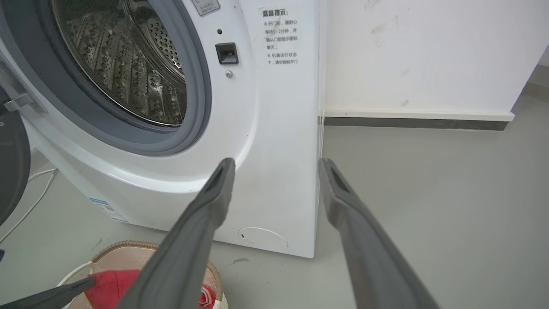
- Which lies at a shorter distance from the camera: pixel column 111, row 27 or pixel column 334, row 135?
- pixel column 111, row 27
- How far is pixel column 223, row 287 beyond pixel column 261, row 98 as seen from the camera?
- ~25.3 cm
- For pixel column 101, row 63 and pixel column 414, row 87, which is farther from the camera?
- pixel column 414, row 87
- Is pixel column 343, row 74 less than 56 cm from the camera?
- no
